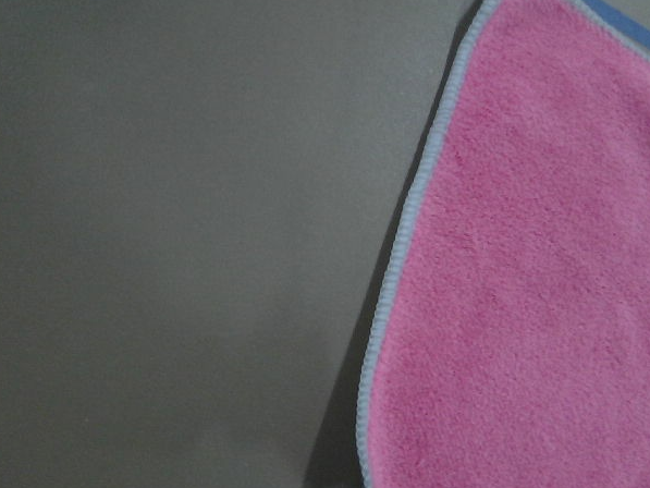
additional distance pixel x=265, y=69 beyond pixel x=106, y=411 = 0.031 m
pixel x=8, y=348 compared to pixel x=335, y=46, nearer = Pixel x=8, y=348
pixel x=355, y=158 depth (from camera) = 0.191 m
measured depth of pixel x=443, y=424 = 0.182 m
